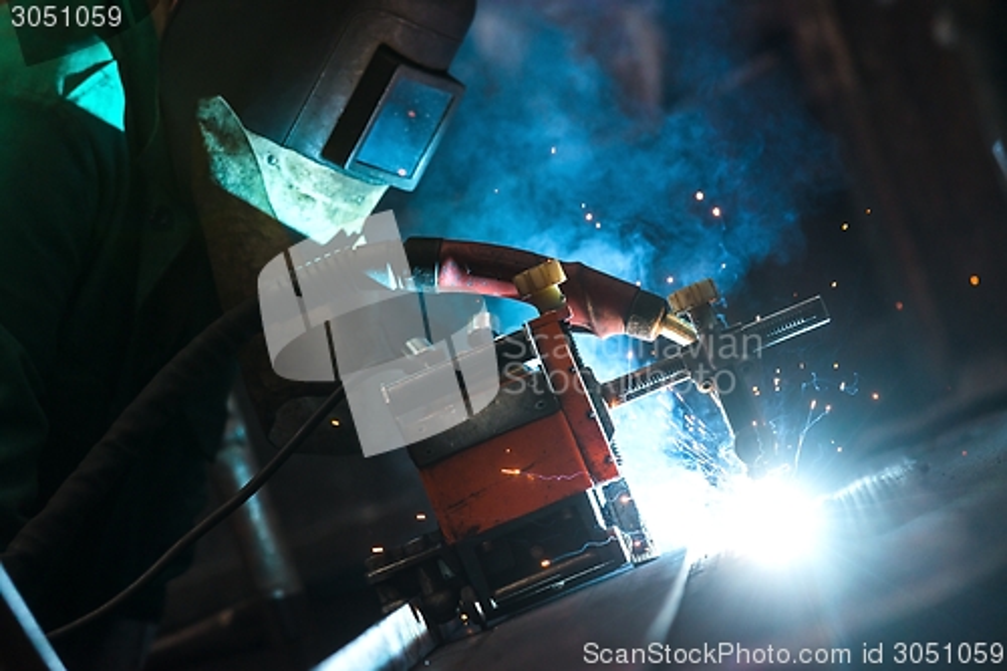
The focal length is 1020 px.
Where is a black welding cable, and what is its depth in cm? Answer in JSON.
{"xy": [212, 516], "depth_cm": 85.4}
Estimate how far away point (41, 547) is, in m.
0.80
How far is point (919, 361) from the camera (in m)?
1.27
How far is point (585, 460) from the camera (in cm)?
100.9
